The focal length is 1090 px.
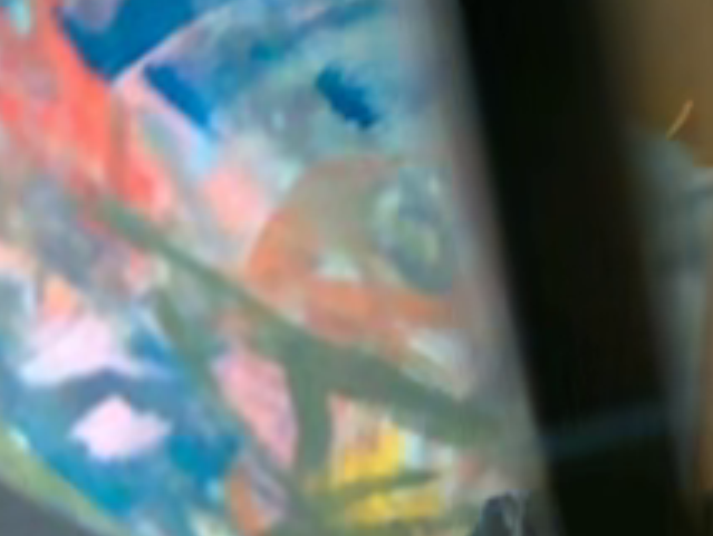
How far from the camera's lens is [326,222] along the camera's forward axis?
106.4 cm

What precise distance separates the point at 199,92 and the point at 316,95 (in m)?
0.11

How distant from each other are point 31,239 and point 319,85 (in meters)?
0.42

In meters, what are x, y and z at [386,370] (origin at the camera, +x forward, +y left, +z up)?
(1.190, -0.038, -0.108)

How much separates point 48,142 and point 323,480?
53.0cm

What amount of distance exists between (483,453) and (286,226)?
35.9 centimetres

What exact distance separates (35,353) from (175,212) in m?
0.35

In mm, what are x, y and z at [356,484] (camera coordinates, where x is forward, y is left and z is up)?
(1355, -8, -258)

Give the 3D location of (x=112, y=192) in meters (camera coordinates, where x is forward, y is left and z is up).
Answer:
(1.128, 0.234, 0.077)

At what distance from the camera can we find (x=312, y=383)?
4.082ft

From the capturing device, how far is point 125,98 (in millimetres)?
1035

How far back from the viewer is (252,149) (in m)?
1.03

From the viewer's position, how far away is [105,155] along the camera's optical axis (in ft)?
3.60

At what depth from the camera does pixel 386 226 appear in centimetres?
104.2

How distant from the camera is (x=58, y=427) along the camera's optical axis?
146.7 centimetres

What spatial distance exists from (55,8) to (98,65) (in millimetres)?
62

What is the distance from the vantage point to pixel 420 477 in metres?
1.30

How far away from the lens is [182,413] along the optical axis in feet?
4.47
